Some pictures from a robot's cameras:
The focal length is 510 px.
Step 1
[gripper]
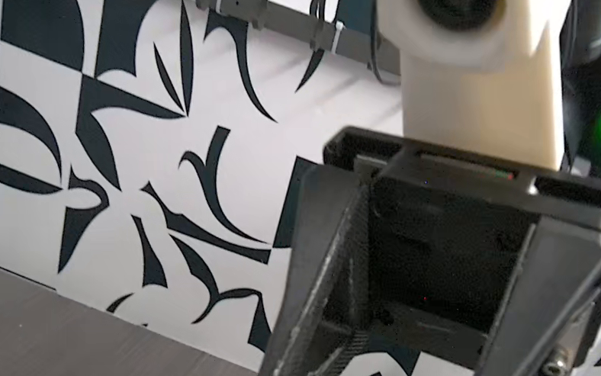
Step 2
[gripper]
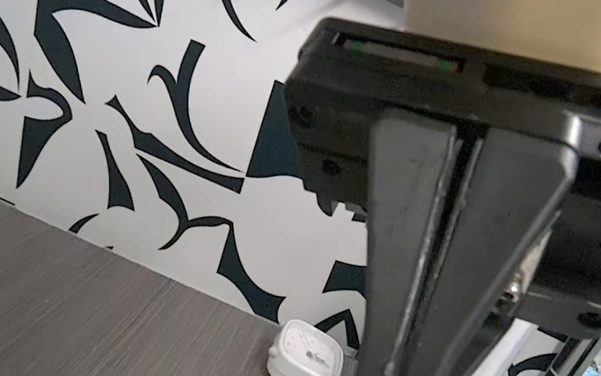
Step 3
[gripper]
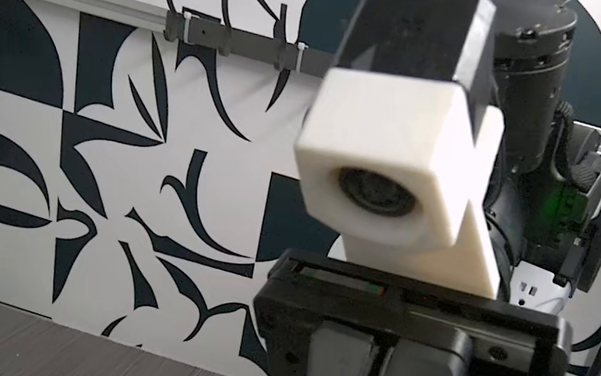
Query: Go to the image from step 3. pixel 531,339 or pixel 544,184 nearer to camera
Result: Going with pixel 531,339.
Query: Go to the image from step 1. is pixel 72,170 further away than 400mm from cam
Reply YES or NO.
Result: YES
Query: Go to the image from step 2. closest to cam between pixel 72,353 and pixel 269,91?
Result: Looks like pixel 72,353.
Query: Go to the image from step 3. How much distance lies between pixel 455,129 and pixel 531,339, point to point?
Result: About 81mm, straight-line.
